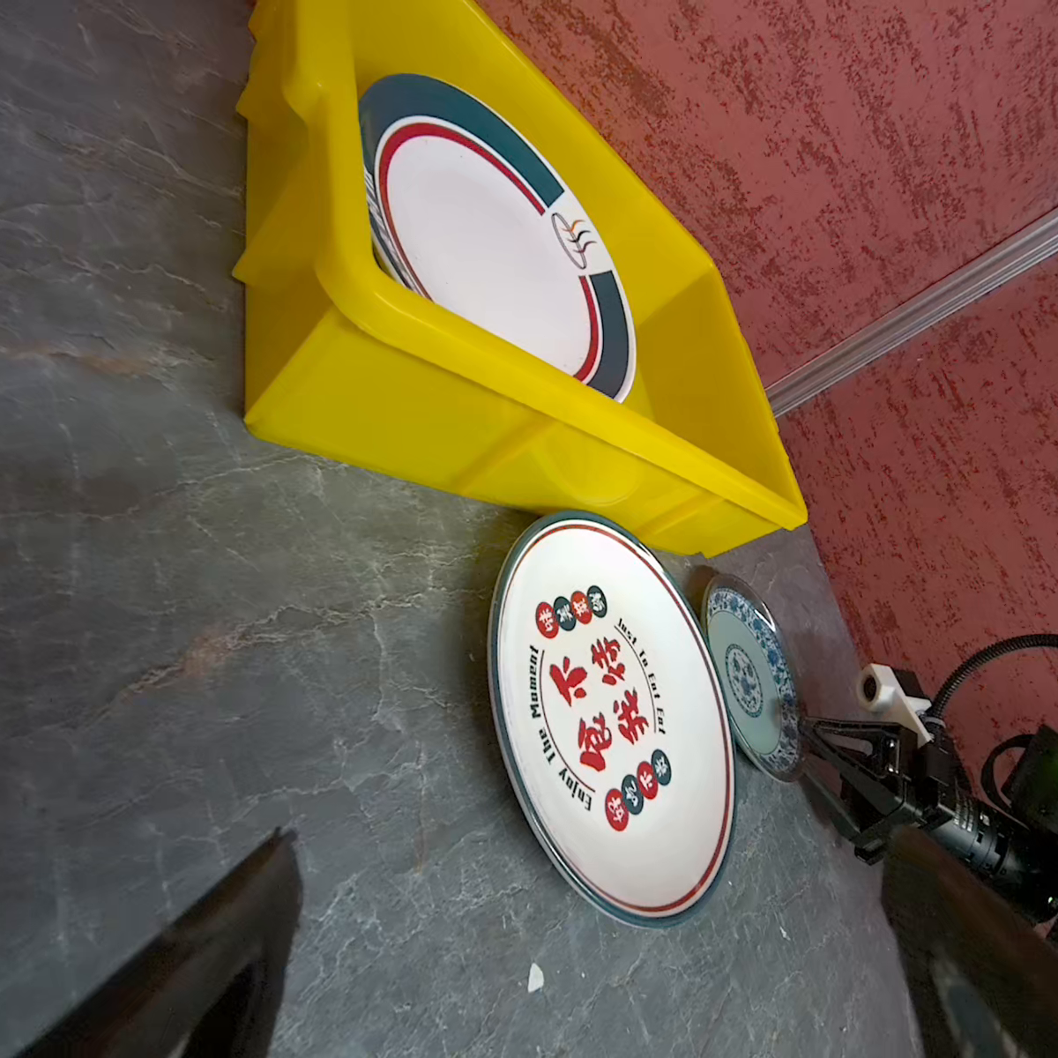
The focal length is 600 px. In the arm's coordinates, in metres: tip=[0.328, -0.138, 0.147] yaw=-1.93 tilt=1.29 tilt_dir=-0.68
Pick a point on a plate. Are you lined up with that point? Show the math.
Plate: pixel (607, 696)
Where the gripper would land if lowered vertically: (219, 951)
Error right in the image ≈ 0.160 m
Error up in the image ≈ 0.120 m
Image right, in the arm's axes = (cos(yaw), sin(yaw)) = (cos(-1.93), sin(-1.93)) = (-0.352, -0.936)
Image up, in the arm's axes = (-sin(yaw), cos(yaw)) = (0.936, -0.352)
Move = error right · image right + error up · image up = 0.160 · (-0.352, -0.936) + 0.120 · (0.936, -0.352) = (0.056, -0.192) m
Target = tip + move = (0.328, -0.138) + (0.056, -0.192) = (0.384, -0.330) m
Length of the move = √(0.056² + (-0.192)²) = 0.200 m
Lined up (within 0.02 m)? 0.200 ≥ 0.02, so no
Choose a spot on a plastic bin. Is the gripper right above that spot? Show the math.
Plastic bin: pixel (378, 383)
Where the gripper would land if lowered vertically: (219, 951)
Error right in the image ≈ -0.026 m (measured in the arm's xy plane; from this camera angle, the point appears right of the landing spot)
Error up in the image ≈ 0.152 m
Image right, in the arm's axes = (cos(yaw), sin(yaw)) = (cos(-1.93), sin(-1.93)) = (-0.352, -0.936)
Image up, in the arm's axes = (-sin(yaw), cos(yaw)) = (0.936, -0.352)
Move = error right · image right + error up · image up = -0.026 · (-0.352, -0.936) + 0.152 · (0.936, -0.352) = (0.151, -0.029) m
Target = tip + move = (0.328, -0.138) + (0.151, -0.029) = (0.479, -0.167) m
Length of the move = √(0.151² + (-0.029)²) = 0.154 m
Lined up (within 0.02 m)? 0.154 ≥ 0.02, so no
